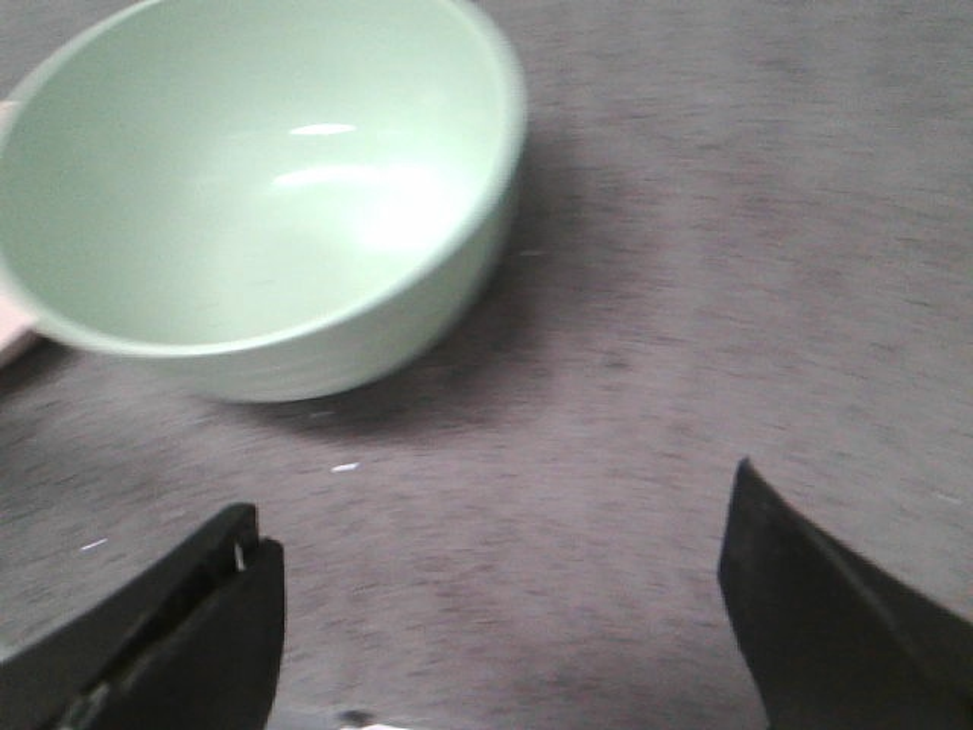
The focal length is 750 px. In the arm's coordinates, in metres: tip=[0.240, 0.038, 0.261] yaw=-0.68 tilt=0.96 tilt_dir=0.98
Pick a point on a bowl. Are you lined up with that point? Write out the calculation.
Bowl: at (259, 193)
Where the gripper would land if lowered straight down: (559, 711)
Error right in the picture ~ -0.125 m
Error up in the picture ~ 0.220 m
Picture right, in the arm's axes = (cos(yaw), sin(yaw)) = (cos(-0.68), sin(-0.68)) = (0.778, -0.629)
Picture up, in the arm's axes = (-sin(yaw), cos(yaw)) = (0.629, 0.778)
Move = error right * picture right + error up * picture up = -0.125 * (0.778, -0.629) + 0.220 * (0.629, 0.778) = (0.041, 0.250) m
Goal = tip + move = (0.240, 0.038) + (0.041, 0.250) = (0.281, 0.288) m
Length of the move = sqrt(0.041**2 + 0.250**2) = 0.253 m
Lined up (within 0.02 m)? 0.253 >= 0.02, so no
